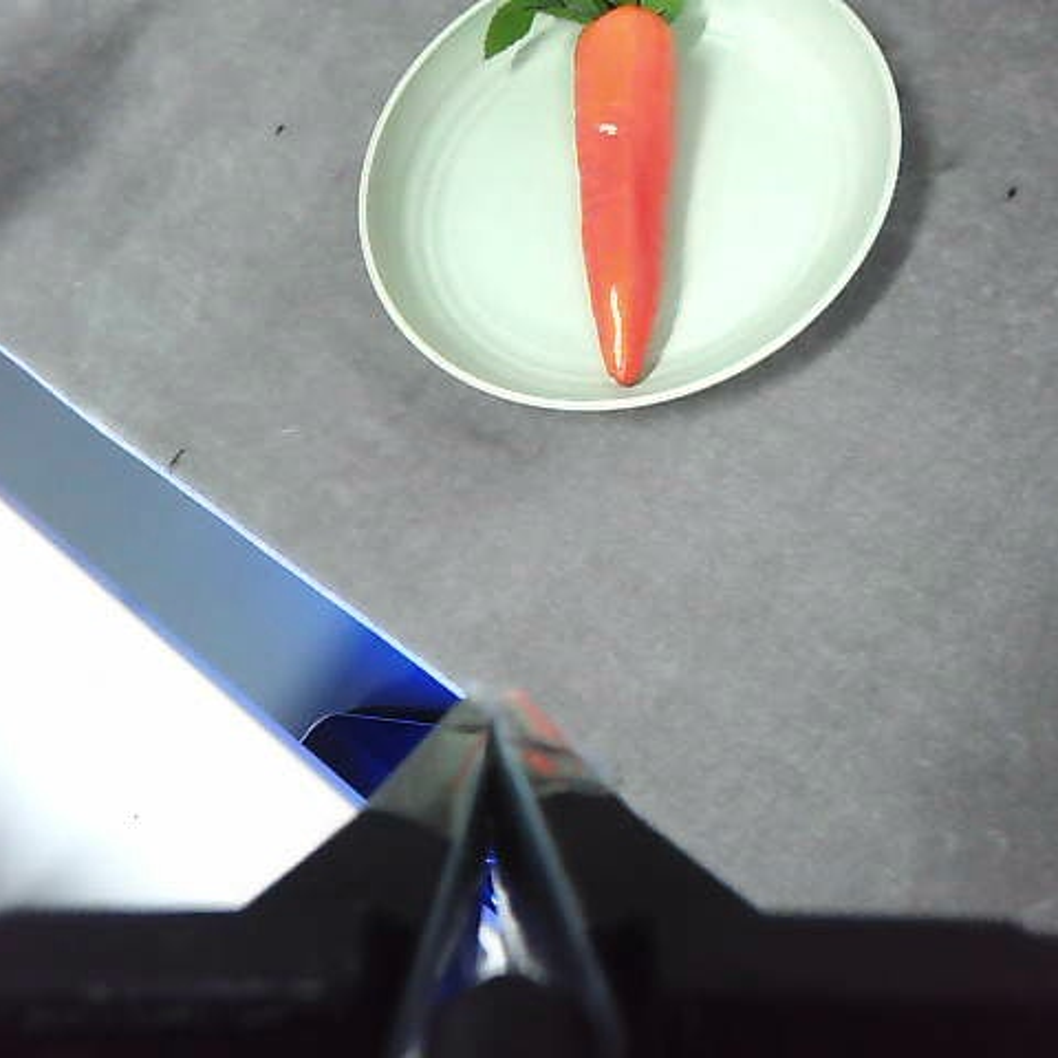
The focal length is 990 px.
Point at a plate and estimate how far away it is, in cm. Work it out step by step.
Position in the image: (787, 100)
Edge pixels: (360, 204), (889, 204)
Span in pixels = 889 − 360 = 529 px
Real span ≈ 19.4 cm
Depth = focal length × real span / span in pixels = 990 × 19.4 / 529 = 36.3 cm
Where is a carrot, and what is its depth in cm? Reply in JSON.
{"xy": [624, 56], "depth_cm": 35.8}
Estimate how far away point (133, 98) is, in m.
0.470
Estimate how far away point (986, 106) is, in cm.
36.0
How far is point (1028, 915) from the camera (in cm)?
28.4
